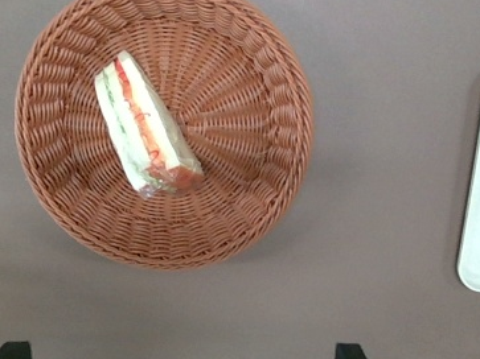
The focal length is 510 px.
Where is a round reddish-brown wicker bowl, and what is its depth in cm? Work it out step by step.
Location: (217, 61)
Edge pixels: (16, 121), (312, 121)
Size in pixels = 312 - 16 = 296 px
Actual size ~ 28.9 cm
Distance = focal length * actual size / size in pixels = 510 * 28.9 / 296 = 49.8 cm
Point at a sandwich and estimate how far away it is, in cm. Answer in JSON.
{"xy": [159, 160], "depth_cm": 44.0}
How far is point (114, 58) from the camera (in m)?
0.530
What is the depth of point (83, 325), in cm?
61.8
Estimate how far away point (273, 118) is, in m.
0.539
